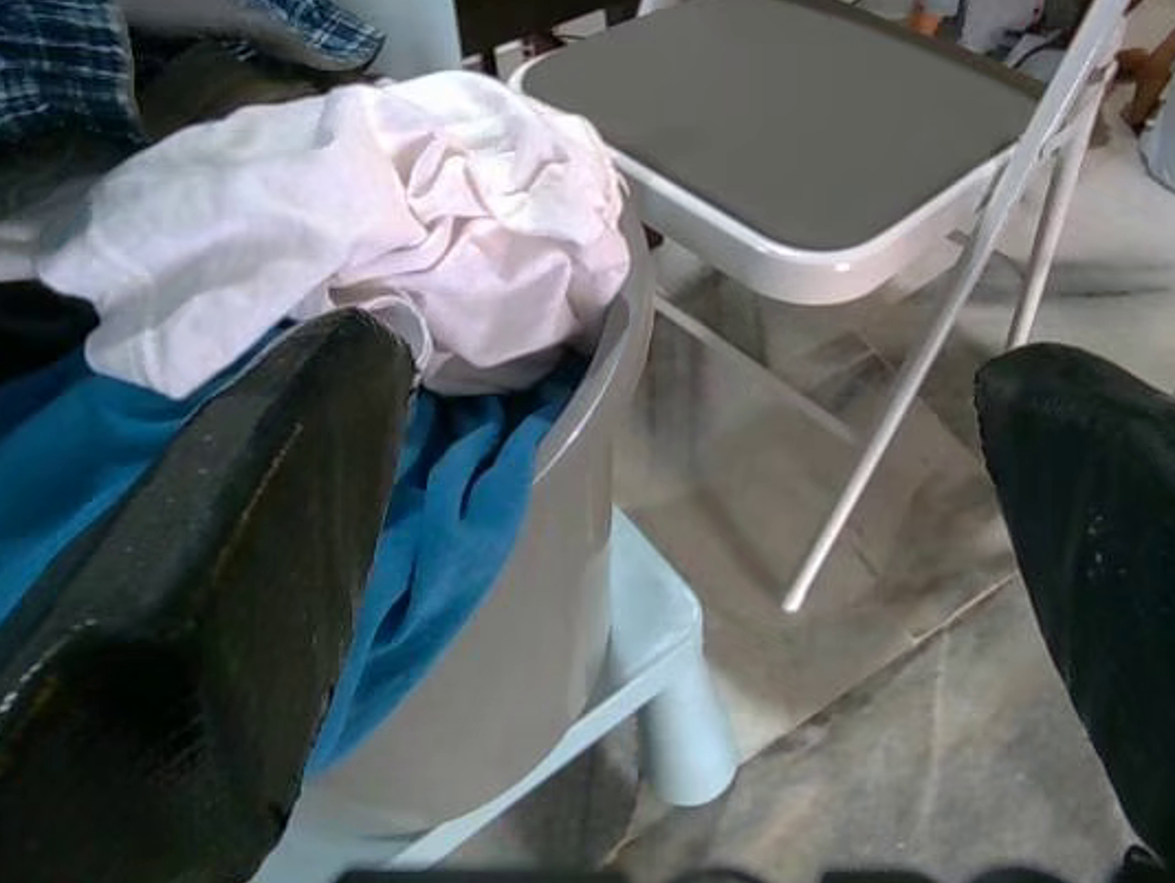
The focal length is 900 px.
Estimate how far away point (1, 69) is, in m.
0.253
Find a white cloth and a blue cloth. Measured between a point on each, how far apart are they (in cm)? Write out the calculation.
White cloth: at (447, 205), depth ≈ 28.0 cm
Blue cloth: at (67, 437), depth ≈ 23.3 cm
Offset across the image ≈ 11.1 cm
Depth offset = 28.0 − 23.3 = 4.7 cm
Total distance = √(offset across the image² + depth offset²) = √(11.1² + 4.7²) = 12.1 cm
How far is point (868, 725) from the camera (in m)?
0.809
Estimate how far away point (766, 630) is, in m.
0.870
